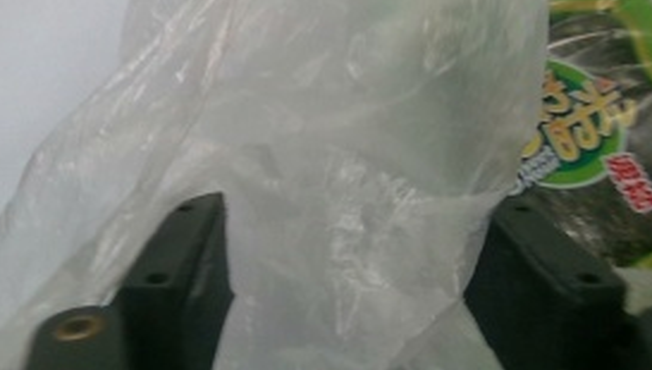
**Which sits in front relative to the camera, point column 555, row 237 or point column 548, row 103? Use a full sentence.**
The nearer to the camera, of point column 555, row 237 and point column 548, row 103, is point column 555, row 237.

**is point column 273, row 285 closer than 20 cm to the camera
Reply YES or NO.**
YES

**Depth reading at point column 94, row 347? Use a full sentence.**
In camera coordinates, point column 94, row 347 has a depth of 6.3 cm.

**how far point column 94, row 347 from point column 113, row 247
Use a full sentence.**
distance from point column 94, row 347 to point column 113, row 247 is roughly 10.2 cm

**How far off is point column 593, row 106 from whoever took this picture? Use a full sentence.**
From where the picture was taken, point column 593, row 106 is about 17.6 cm away.

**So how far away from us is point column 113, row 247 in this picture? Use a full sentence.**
Looking through the camera, point column 113, row 247 is about 15.8 cm away.

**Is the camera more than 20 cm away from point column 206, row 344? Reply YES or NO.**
NO

